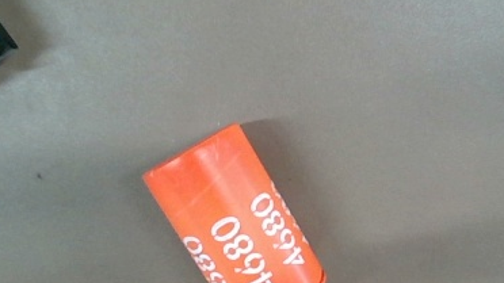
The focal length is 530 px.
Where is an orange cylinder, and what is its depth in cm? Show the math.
Pixel: (239, 247)
Opposite edges: (193, 260), (286, 204)
Size in the image = sqrt((286 - 193)^2 + (260 - 204)^2) = 109 px
Real size: about 4.5 cm
Distance from the camera = focal length * real size / size in the image = 530 * 4.5 / 109 = 21.9 cm
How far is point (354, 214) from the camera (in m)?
0.253
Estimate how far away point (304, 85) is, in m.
0.240
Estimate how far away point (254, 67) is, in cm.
23.7
